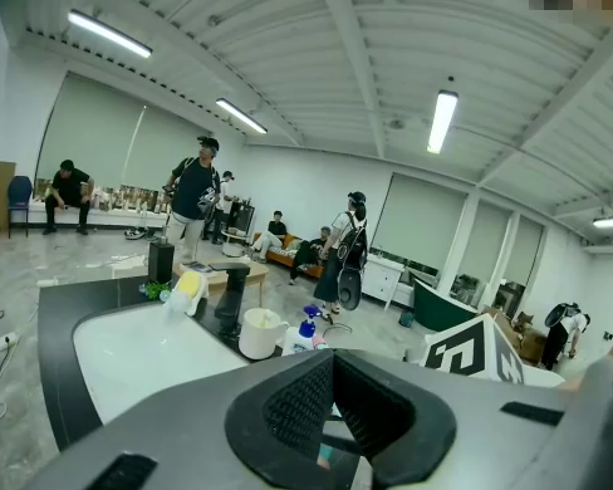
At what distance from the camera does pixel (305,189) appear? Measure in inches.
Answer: I'd estimate 160.9 inches.
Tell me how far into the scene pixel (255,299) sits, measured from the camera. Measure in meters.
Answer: I'd say 2.170 meters.
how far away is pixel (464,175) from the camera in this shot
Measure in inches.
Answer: 105.6 inches from the camera.
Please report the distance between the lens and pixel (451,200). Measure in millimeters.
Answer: Around 3015 millimeters.
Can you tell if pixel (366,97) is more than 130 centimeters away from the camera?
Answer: Yes
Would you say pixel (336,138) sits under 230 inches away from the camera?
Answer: Yes
